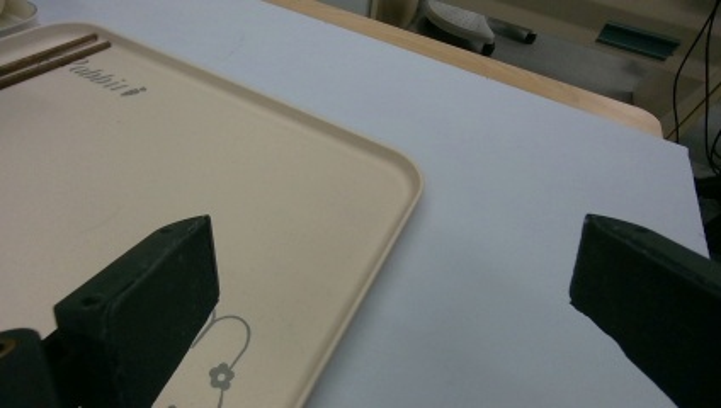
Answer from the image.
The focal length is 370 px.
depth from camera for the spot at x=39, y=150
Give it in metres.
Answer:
0.250 metres
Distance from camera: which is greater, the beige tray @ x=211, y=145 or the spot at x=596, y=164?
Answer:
the spot at x=596, y=164
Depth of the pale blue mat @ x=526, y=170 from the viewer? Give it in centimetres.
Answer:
29.9 centimetres
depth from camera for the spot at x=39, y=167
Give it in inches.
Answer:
9.5 inches
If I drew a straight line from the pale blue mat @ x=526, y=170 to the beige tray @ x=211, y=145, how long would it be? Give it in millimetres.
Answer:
247 millimetres
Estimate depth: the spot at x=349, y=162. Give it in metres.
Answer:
0.278 metres
